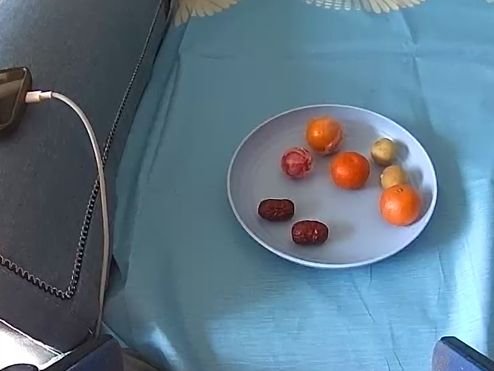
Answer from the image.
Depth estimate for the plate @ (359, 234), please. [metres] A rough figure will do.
It's 0.44m away.
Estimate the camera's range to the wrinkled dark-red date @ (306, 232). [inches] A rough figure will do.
About 17in from the camera.
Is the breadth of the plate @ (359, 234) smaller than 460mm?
Yes.
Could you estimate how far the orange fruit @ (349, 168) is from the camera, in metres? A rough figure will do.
0.45m.
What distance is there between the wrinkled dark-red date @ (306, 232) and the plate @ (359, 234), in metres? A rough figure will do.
Straight line: 0.05m.
